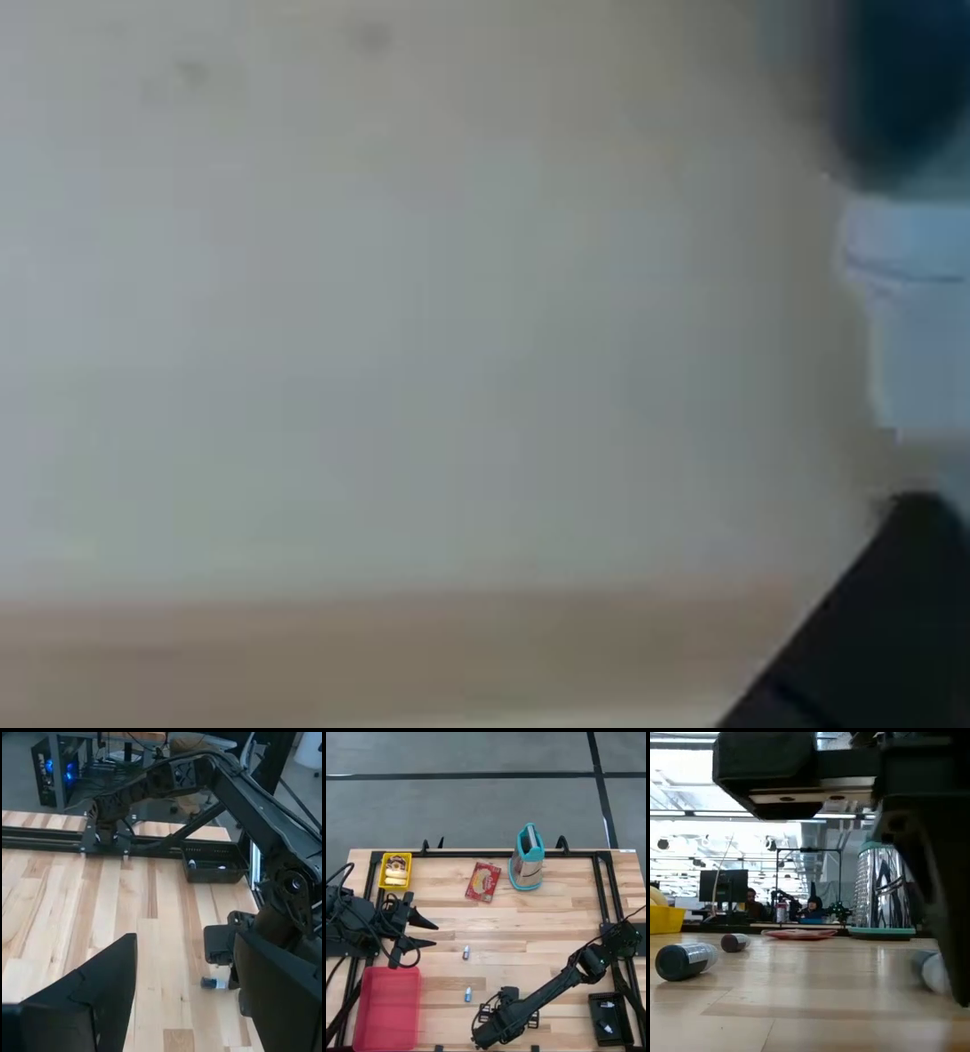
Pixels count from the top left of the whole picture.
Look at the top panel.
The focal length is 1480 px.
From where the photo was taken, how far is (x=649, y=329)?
110 mm

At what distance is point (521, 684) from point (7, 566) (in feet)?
0.133

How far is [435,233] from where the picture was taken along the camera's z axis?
0.111m

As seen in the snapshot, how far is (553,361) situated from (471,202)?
0.013 metres

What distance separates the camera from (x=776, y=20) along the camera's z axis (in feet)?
0.332

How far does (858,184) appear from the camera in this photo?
101 millimetres

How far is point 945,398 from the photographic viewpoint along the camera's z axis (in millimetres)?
104

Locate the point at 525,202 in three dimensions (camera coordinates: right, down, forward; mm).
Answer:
(3, -12, 109)

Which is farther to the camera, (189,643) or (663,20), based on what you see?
(189,643)

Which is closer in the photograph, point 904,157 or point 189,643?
point 904,157

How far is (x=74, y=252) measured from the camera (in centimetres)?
11.8

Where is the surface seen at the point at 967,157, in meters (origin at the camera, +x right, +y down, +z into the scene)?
(0.033, -0.014, 0.097)

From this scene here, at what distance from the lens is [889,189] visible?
0.099m

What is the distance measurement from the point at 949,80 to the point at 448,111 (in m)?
0.035

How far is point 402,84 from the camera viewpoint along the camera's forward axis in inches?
4.27
